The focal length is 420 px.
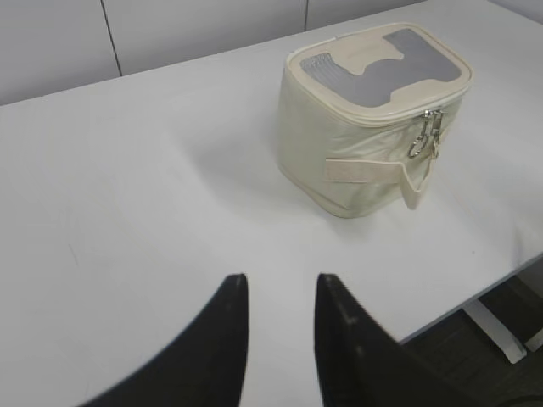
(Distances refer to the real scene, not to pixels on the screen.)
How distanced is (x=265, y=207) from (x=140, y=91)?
310mm

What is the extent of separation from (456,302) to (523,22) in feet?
2.277

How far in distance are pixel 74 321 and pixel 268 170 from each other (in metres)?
0.269

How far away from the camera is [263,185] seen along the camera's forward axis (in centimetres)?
50.8

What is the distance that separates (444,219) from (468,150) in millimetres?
136

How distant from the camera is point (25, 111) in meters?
0.609

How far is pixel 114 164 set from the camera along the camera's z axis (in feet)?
1.741

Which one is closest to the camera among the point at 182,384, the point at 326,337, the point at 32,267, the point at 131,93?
the point at 182,384

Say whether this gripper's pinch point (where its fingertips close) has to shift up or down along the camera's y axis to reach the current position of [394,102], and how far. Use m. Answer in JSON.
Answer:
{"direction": "up", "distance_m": 0.117}

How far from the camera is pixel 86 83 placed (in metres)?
0.706

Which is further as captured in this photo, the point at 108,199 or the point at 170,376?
the point at 108,199

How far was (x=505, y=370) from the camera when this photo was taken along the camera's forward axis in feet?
3.141

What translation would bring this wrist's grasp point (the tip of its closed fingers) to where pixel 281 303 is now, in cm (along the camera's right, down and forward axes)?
(0.6, 7.2, 27.5)

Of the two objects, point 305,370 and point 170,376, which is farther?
point 305,370

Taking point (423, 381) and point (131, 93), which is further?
point (131, 93)

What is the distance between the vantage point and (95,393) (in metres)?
0.338

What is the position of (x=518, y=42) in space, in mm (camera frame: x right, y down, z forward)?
(452, -268, 769)

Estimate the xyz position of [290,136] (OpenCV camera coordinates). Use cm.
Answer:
(2.2, -6.0, 47.5)

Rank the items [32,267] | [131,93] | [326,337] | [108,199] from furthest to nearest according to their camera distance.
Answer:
[131,93], [108,199], [32,267], [326,337]

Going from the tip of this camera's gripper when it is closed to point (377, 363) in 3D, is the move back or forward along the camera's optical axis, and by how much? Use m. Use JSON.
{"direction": "back", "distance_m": 0.045}

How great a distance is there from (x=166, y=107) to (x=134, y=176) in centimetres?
15.1

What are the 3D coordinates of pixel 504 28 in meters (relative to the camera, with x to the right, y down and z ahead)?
(0.449, -0.311, 0.811)

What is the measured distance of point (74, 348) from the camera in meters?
0.364

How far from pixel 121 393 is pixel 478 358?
1093mm

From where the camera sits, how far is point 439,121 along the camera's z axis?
0.415m

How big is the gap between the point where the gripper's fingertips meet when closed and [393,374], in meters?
0.052

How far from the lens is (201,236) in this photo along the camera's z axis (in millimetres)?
450
